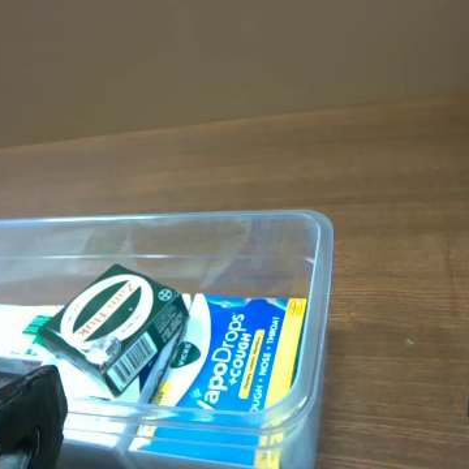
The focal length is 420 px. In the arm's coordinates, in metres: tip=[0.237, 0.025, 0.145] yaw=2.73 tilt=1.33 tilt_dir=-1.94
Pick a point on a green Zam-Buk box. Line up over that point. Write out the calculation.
Green Zam-Buk box: at (113, 327)
Where the gripper would land: below the picture
Error right in the picture ≈ -0.110 m
Error up in the picture ≈ 0.102 m
Picture right, in the arm's axes = (cos(yaw), sin(yaw)) = (cos(2.73), sin(2.73)) = (-0.916, 0.400)
Picture up, in the arm's axes = (-sin(yaw), cos(yaw)) = (-0.400, -0.916)
Move = error right × picture right + error up × picture up = -0.110 × (-0.916, 0.400) + 0.102 × (-0.400, -0.916) = (0.060, -0.137) m
New position = tip + move = (0.237, 0.025) + (0.060, -0.137) = (0.297, -0.112) m
Distance to move = √(0.060² + (-0.137)²) = 0.150 m
Lined up already (within 0.02 m)? 0.150 ≥ 0.02, so no
